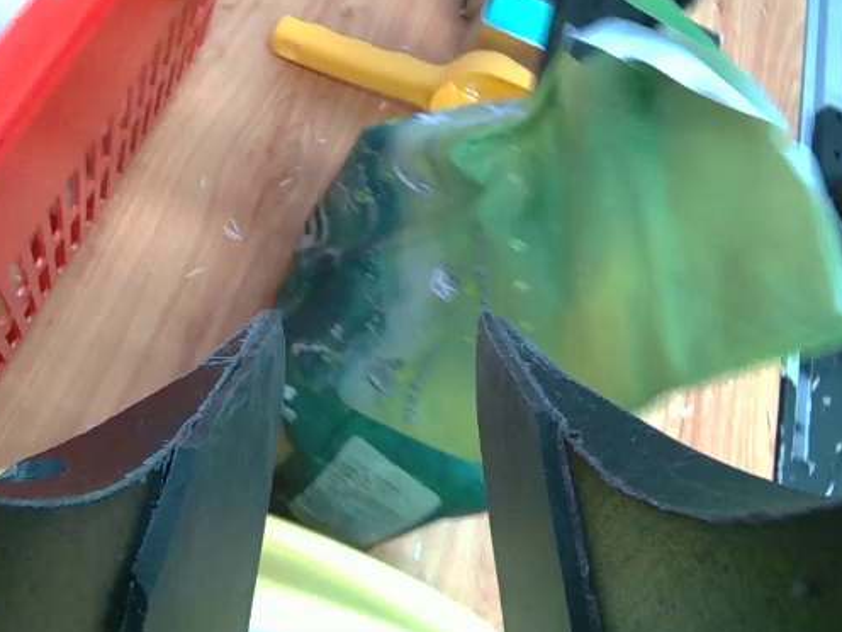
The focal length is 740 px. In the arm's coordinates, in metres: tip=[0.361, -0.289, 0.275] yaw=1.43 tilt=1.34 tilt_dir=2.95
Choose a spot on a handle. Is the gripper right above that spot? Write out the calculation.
Handle: at (399, 77)
Going straight down, the gripper lands at: (264, 486)
Offset right in the image: about 0.064 m
Offset up in the image: about 0.251 m
Image right, in the arm's axes = (cos(yaw), sin(yaw)) = (cos(1.43), sin(1.43)) = (0.140, 0.990)
Image up, in the arm's axes = (-sin(yaw), cos(yaw)) = (-0.990, 0.140)
Move = offset right * image right + offset up * image up = 0.064 * (0.140, 0.990) + 0.251 * (-0.990, 0.140) = (-0.240, 0.099) m
New position = tip + move = (0.361, -0.289) + (-0.240, 0.099) = (0.121, -0.190) m
Length of the move = sqrt((-0.240)^2 + 0.099^2) = 0.260 m
Lined up (within 0.02 m)? 0.260 >= 0.02, so no
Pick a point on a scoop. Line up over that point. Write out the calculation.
Scoop: at (479, 77)
Going straight down, the gripper lands at: (264, 486)
Offset right in the image: about 0.111 m
Offset up in the image: about 0.245 m
Image right, in the arm's axes = (cos(yaw), sin(yaw)) = (cos(1.43), sin(1.43)) = (0.140, 0.990)
Image up, in the arm's axes = (-sin(yaw), cos(yaw)) = (-0.990, 0.140)
Move = offset right * image right + offset up * image up = 0.111 * (0.140, 0.990) + 0.245 * (-0.990, 0.140) = (-0.227, 0.144) m
New position = tip + move = (0.361, -0.289) + (-0.227, 0.144) = (0.134, -0.145) m
Length of the move = sqrt((-0.227)^2 + 0.144^2) = 0.269 m
Lined up before moving (within 0.02 m)? 0.269 >= 0.02, so no
